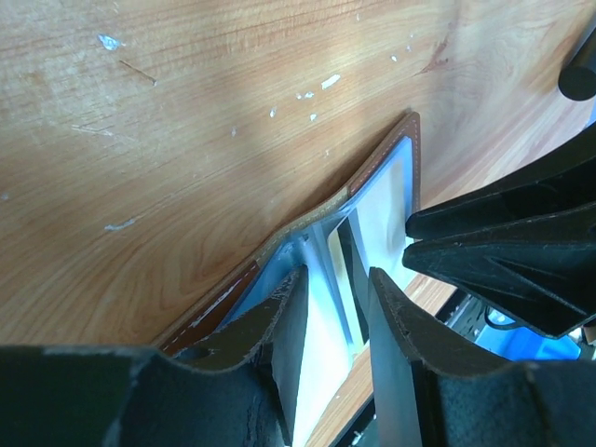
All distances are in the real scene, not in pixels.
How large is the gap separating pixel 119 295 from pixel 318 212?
2.79 inches

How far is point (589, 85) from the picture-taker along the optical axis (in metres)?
0.336

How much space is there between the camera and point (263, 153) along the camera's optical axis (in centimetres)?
12.4

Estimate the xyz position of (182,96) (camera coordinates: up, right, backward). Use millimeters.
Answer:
(30, -27, -100)

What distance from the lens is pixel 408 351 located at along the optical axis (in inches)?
2.82

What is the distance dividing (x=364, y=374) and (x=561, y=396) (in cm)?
22.9

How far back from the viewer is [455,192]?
9.98 inches

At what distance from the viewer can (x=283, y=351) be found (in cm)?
7.9

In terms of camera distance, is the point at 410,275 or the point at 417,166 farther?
the point at 410,275

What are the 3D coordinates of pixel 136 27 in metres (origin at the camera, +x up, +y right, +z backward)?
(0.041, -0.033, -0.087)

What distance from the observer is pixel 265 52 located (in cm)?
11.2

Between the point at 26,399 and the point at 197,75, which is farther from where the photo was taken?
the point at 197,75

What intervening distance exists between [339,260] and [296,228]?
0.029 m

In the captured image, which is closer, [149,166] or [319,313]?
[149,166]

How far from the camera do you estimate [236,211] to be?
0.407 ft

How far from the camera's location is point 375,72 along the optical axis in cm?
15.0

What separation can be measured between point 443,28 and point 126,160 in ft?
0.491

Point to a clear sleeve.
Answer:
(325, 372)
